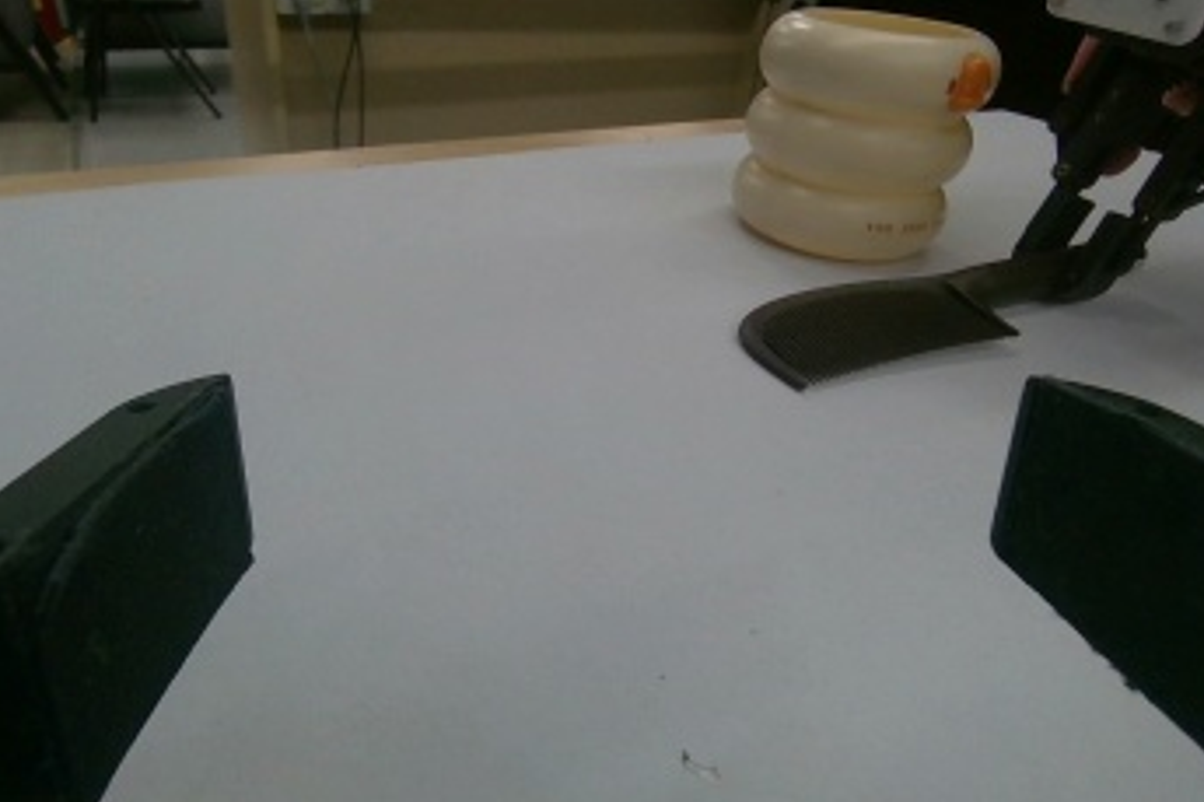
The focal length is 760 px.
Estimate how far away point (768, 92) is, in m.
0.35
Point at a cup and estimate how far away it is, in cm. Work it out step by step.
Pixel: (880, 78)
Opposite edges: (752, 111), (967, 156)
Size in pixels = sqrt((967 - 752)^2 + (156 - 111)^2) = 220 px
Actual size: about 9.7 cm
Depth = focal length * actual size / size in pixels = 760 * 9.7 / 220 = 33.5 cm
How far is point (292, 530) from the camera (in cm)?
18.9
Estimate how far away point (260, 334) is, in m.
0.27
